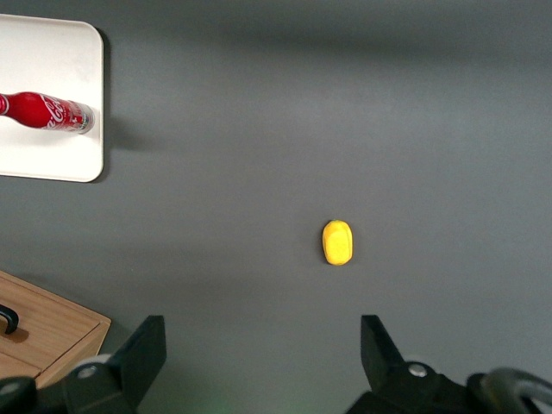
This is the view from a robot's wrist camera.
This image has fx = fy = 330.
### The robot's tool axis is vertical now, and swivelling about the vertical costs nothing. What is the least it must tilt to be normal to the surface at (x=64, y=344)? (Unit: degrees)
89

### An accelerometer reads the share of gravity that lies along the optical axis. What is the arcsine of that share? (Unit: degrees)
81

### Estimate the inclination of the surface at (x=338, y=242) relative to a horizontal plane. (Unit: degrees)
0

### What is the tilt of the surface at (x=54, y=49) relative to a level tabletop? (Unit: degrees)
1

